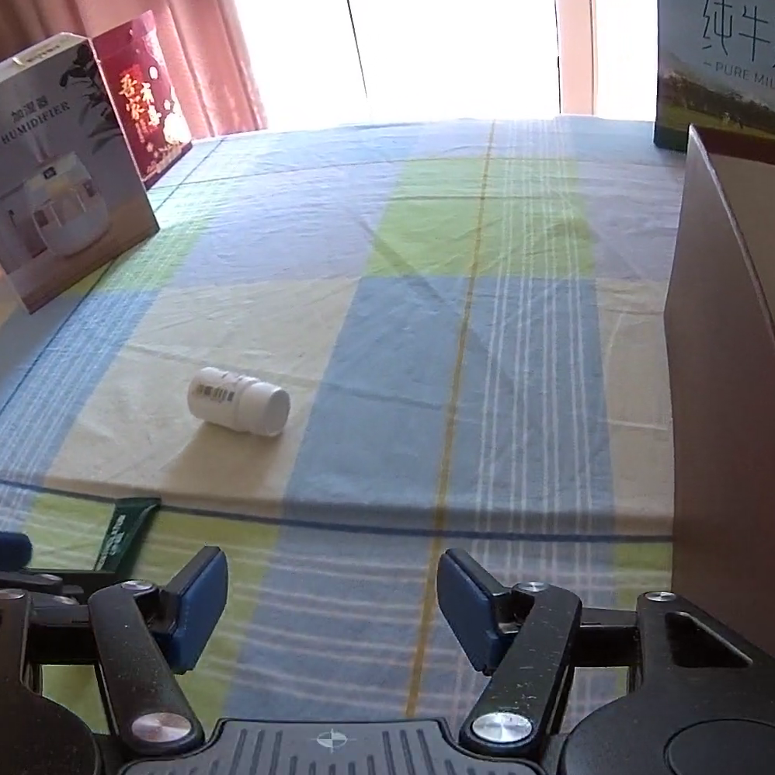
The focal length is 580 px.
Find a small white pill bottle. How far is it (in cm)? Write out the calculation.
Pixel: (231, 400)
Opposite edges: (189, 386), (288, 418)
Size in the image = √((288 − 189)² + (418 − 386)²) = 104 px
Real size ≈ 5.2 cm
Depth = focal length × real size / size in the image = 580 × 5.2 / 104 = 29.0 cm
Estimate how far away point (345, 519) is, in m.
0.246
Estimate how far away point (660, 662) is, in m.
0.065
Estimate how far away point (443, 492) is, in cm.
24.4
